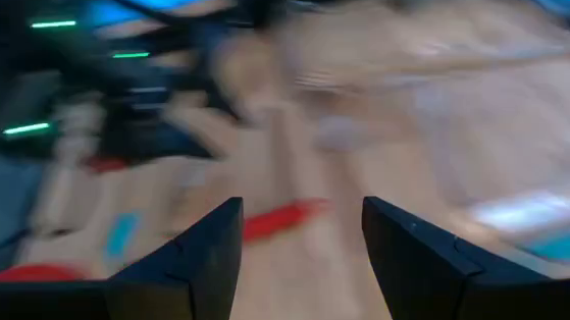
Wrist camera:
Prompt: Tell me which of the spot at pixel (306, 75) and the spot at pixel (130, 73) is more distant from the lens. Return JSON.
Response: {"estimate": "spot at pixel (306, 75)"}

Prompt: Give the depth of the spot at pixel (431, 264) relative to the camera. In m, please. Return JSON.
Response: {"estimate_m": 0.069}

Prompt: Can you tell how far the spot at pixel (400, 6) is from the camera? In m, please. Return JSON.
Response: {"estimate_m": 0.528}

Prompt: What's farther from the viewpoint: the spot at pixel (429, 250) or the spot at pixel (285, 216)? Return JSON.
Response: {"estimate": "spot at pixel (285, 216)"}

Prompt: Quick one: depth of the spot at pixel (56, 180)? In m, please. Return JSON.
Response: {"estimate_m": 0.446}

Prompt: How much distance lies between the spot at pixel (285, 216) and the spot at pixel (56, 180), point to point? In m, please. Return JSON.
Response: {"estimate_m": 0.338}

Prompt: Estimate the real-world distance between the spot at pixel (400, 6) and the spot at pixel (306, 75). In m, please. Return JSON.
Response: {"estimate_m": 0.208}

